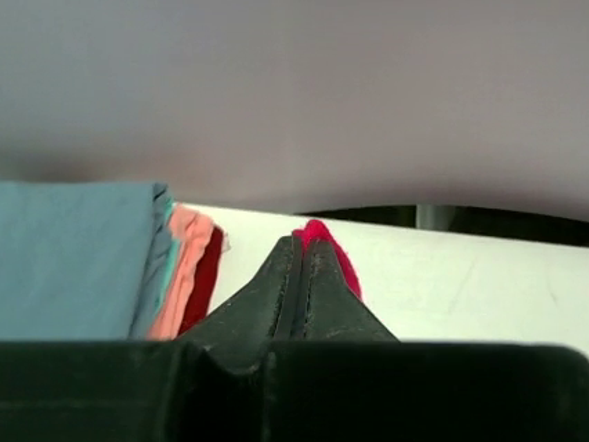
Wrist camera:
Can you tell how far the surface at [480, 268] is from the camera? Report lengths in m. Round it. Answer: Approx. 0.61 metres.
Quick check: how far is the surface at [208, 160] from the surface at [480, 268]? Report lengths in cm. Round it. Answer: Approx. 33 centimetres.
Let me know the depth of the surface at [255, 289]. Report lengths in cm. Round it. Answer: Approx. 11 centimetres.
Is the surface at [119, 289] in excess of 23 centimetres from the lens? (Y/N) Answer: Y.
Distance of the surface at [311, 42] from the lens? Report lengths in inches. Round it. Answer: Approx. 18 inches.
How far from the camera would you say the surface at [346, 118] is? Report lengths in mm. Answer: Approx. 532 millimetres.
